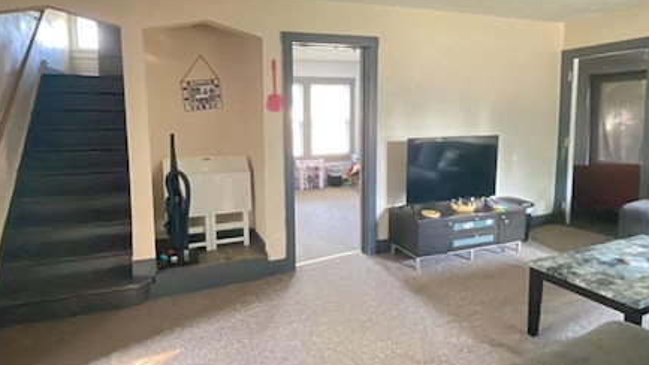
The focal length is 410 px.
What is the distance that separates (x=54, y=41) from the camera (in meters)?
4.92

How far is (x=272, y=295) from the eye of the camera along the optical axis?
10.7 ft

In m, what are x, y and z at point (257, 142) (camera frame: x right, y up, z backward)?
(-0.59, 0.35, -3.60)

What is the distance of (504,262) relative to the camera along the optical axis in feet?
12.9

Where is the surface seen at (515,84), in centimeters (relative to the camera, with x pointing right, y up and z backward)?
(207, 108, -459)

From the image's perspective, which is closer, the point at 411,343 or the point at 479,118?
the point at 411,343

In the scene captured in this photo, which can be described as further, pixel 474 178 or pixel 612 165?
pixel 612 165

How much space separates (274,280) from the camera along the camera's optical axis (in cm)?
354

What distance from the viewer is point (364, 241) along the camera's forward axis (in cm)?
420

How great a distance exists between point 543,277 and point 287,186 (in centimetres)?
199

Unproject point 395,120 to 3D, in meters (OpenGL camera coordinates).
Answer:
(0.69, 0.61, -4.06)

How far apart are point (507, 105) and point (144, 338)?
4.12m

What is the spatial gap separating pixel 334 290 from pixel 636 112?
4.34 m

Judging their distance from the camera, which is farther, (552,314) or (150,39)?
(150,39)

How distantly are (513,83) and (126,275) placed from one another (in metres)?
4.24

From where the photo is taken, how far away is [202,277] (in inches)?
131

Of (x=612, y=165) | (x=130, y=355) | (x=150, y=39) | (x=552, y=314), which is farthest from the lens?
(x=612, y=165)

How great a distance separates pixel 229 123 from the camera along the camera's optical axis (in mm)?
4210

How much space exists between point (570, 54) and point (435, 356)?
386 centimetres

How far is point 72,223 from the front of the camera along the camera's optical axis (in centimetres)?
340

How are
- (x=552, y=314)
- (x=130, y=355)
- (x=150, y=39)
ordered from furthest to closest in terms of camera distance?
1. (x=150, y=39)
2. (x=552, y=314)
3. (x=130, y=355)

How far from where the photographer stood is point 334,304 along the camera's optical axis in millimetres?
3122

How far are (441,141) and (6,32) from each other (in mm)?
3899
